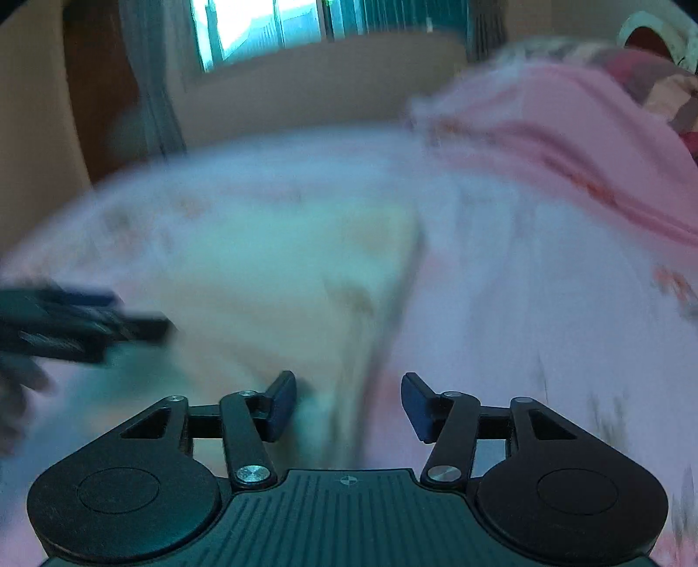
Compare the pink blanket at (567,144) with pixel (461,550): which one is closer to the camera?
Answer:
pixel (461,550)
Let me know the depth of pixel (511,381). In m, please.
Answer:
0.164 metres
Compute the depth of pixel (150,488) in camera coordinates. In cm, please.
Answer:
4.6 centimetres
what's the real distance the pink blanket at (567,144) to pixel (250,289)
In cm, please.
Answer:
43.9 centimetres
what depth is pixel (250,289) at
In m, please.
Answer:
0.254 metres
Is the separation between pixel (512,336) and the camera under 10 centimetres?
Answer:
nope
